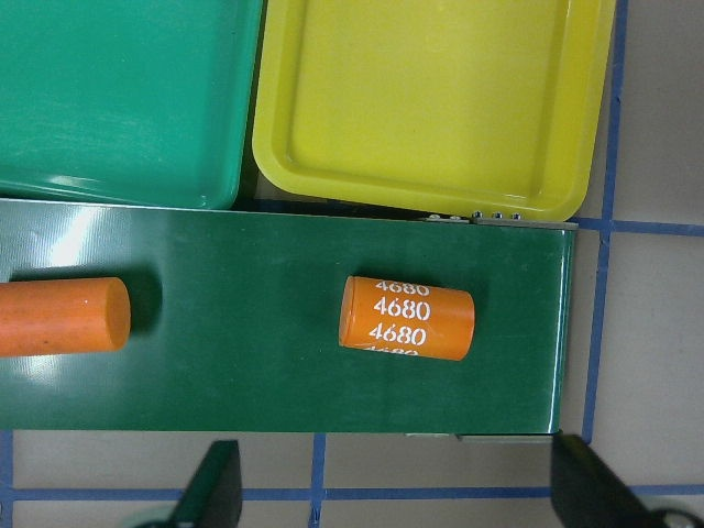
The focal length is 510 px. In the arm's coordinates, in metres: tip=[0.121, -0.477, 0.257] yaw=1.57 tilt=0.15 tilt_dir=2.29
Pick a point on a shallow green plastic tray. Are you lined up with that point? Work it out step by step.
Shallow green plastic tray: at (125, 94)
Where the gripper would land: (340, 345)
Error right in the picture ~ -0.155 m
Error up in the picture ~ 0.188 m
Picture right, in the arm's axes = (cos(yaw), sin(yaw)) = (cos(1.57), sin(1.57)) = (0.001, 1.000)
Picture up, in the arm's axes = (-sin(yaw), cos(yaw)) = (-1.000, 0.001)
Move = error right * picture right + error up * picture up = -0.155 * (0.001, 1.000) + 0.188 * (-1.000, 0.001) = (-0.188, -0.155) m
Goal = tip + move = (0.121, -0.477) + (-0.188, -0.155) = (-0.067, -0.632) m
Distance to move = sqrt((-0.188)**2 + (-0.155)**2) = 0.244 m
Lined up (within 0.02 m)? 0.244 >= 0.02, so no
